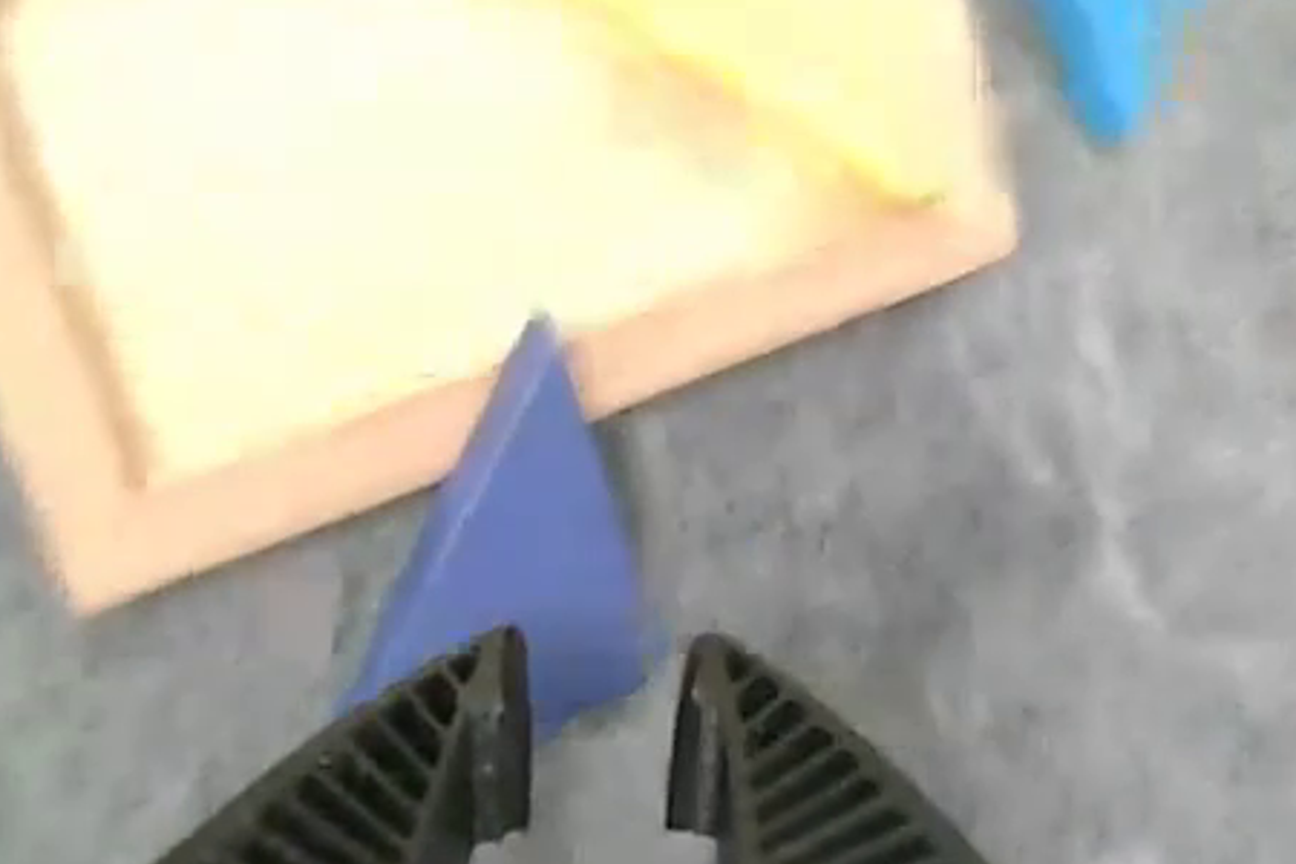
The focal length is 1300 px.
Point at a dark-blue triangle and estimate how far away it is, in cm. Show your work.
Location: (525, 528)
Edge pixels: (430, 510), (643, 611)
Apparent span = √((643 − 430)² + (611 − 510)²) = 236 px
True span ≈ 2.8 cm
Depth = focal length × true span / apparent span = 1300 × 2.8 / 236 = 15.4 cm
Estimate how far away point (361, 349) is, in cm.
14.9
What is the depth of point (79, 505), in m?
0.136
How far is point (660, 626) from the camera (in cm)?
16.9
